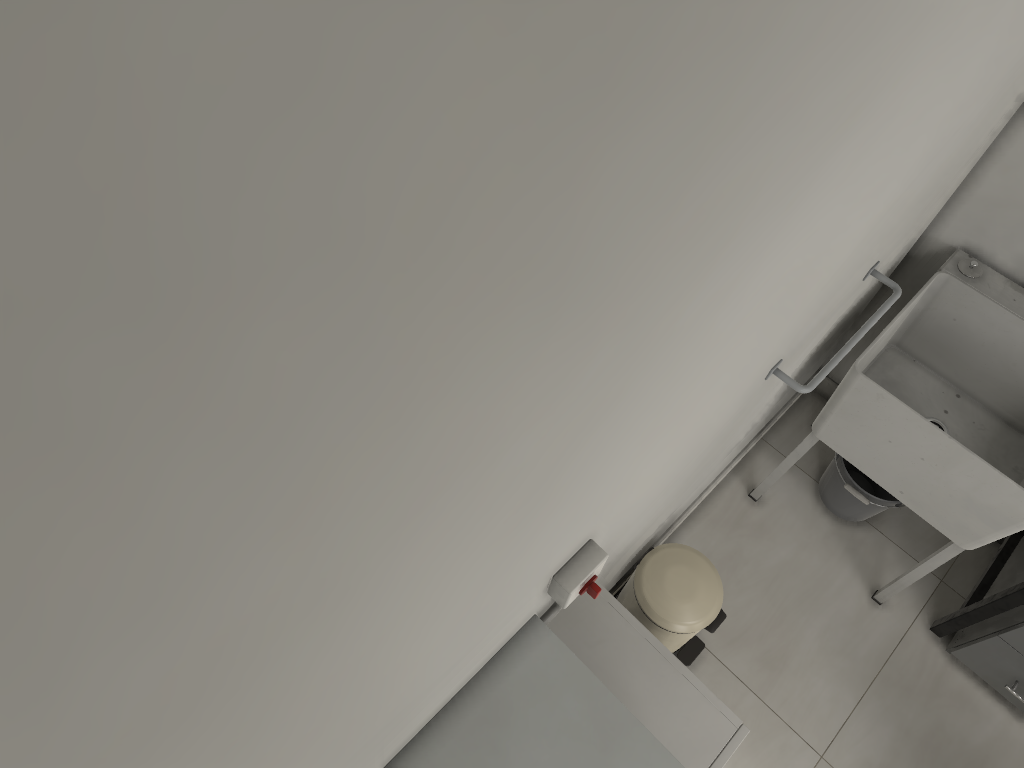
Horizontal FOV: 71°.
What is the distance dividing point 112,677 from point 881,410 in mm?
1877

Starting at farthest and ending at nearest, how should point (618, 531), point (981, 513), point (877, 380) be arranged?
point (877, 380) > point (981, 513) > point (618, 531)

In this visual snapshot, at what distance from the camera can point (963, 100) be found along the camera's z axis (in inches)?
40.04

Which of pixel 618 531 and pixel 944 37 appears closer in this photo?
pixel 944 37

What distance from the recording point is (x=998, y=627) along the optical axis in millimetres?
2085

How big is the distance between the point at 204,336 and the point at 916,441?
193.9cm

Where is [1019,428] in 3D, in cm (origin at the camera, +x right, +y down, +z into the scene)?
(148.3, 13.0, 209.7)

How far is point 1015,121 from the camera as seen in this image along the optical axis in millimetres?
1760

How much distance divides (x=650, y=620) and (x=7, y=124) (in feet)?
6.596

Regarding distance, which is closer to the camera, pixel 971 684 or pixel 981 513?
pixel 981 513

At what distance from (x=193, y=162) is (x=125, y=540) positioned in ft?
0.484

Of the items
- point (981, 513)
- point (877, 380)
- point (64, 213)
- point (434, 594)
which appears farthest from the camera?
point (877, 380)

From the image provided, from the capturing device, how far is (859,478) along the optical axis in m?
2.603

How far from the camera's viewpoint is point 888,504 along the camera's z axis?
91.07 inches

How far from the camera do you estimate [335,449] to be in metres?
0.325

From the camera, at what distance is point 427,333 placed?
317mm

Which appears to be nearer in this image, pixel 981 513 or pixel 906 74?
pixel 906 74

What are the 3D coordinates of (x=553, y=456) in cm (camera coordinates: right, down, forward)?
(3.6, 6.3, 62.5)

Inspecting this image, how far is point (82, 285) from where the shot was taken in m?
0.175

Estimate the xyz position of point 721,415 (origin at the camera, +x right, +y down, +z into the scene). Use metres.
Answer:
(0.399, 0.060, 1.365)

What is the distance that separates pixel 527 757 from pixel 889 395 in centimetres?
124.5

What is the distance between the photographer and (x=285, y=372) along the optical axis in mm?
259

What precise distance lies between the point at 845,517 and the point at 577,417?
2242 millimetres
